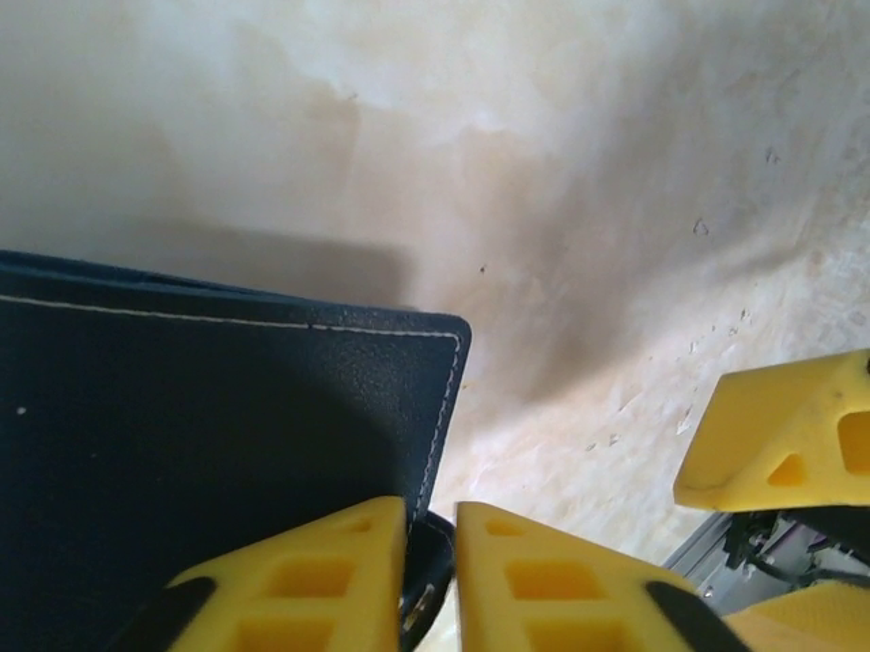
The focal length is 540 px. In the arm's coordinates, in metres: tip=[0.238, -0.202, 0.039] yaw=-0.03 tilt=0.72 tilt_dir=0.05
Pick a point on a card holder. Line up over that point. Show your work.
Card holder: at (204, 448)
Going straight down, the gripper lands at: (397, 498)
Offset right in the image ≈ -0.032 m
Offset up in the image ≈ 0.023 m
Image right, in the arm's axes = (cos(yaw), sin(yaw)) = (cos(-0.03), sin(-0.03)) = (1.000, -0.030)
Image up, in the arm's axes = (-sin(yaw), cos(yaw)) = (0.030, 1.000)
Move = offset right * image right + offset up * image up = -0.032 * (1.000, -0.030) + 0.023 * (0.030, 1.000) = (-0.031, 0.024) m
Target = tip + move = (0.238, -0.202) + (-0.031, 0.024) = (0.207, -0.178) m
Distance to move = sqrt((-0.031)^2 + 0.024^2) = 0.039 m
Lined up before the move (within 0.02 m)? 0.039 >= 0.02, so no
